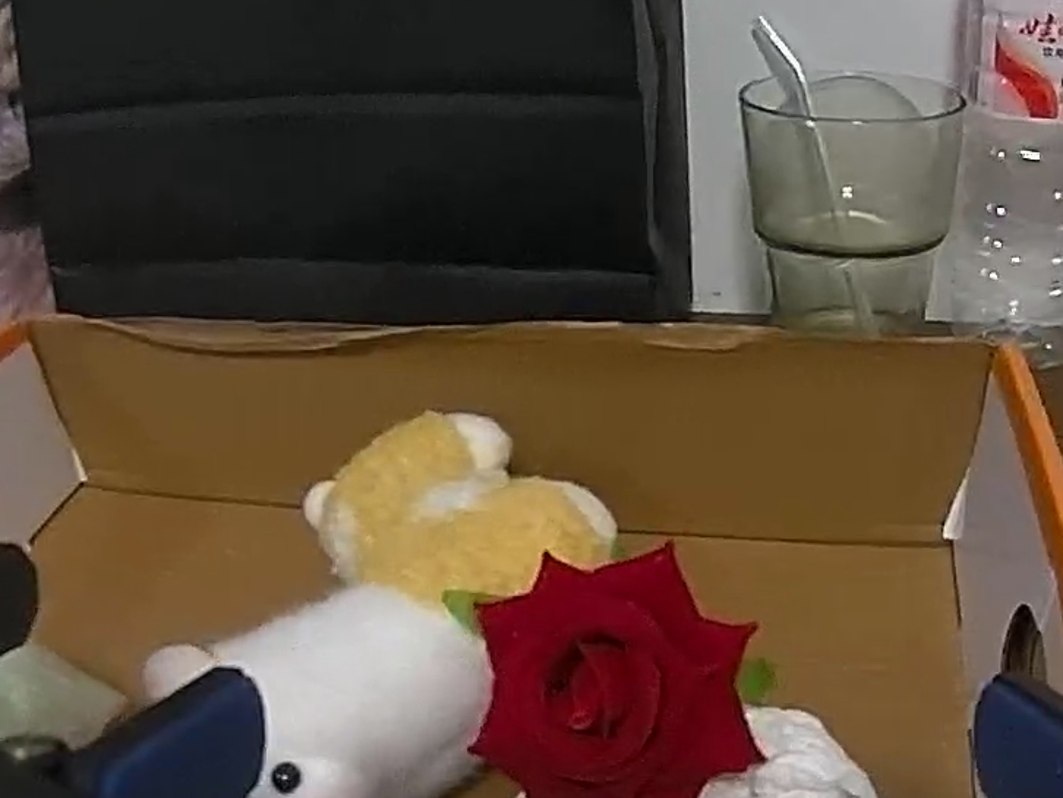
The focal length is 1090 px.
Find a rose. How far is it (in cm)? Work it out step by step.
Position in the image: (614, 705)
Edges: (489, 703), (736, 686)
Apparent size = √((736 − 489)² + (703 − 686)²) = 248 px
True size ≈ 5.0 cm
Depth = focal length × true size ÷ apparent size = 1090 × 5.0 ÷ 248 = 22.0 cm
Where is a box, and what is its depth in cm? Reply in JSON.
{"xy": [866, 500], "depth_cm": 32.3}
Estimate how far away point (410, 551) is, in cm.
25.4
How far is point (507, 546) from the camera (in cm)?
24.8
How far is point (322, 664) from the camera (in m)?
0.228
